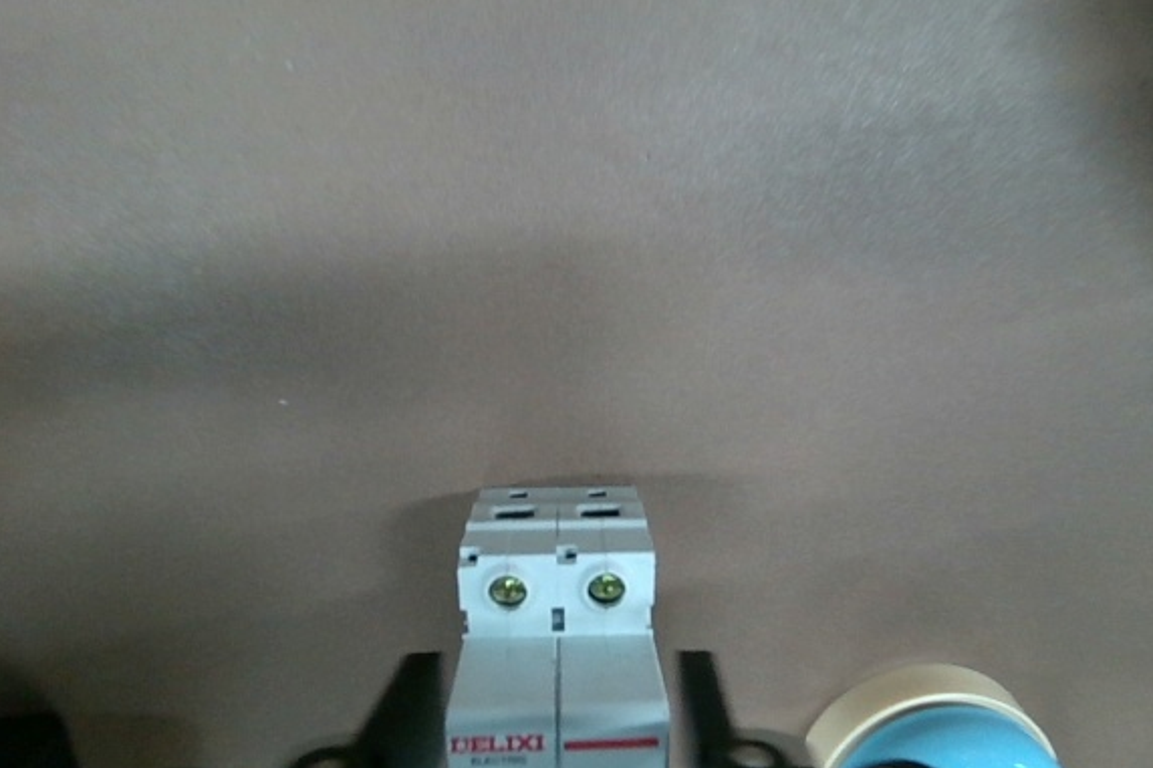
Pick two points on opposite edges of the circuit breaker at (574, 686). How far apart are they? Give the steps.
True span ≈ 3.5 cm
Endpoints: (454, 686), (664, 686)
Span in the image = 664 - 454 = 210 px
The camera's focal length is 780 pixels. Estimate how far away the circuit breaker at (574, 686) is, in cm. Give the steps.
Depth = focal length · true span / span in the image = 780 · 3.5 / 210 = 13.0 cm
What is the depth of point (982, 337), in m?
0.176
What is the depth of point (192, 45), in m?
0.153
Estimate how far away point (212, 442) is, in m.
0.172
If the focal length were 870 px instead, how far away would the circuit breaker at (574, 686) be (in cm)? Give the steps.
Depth = focal length · true span / span in the image = 870 · 3.5 / 210 = 14.5 cm
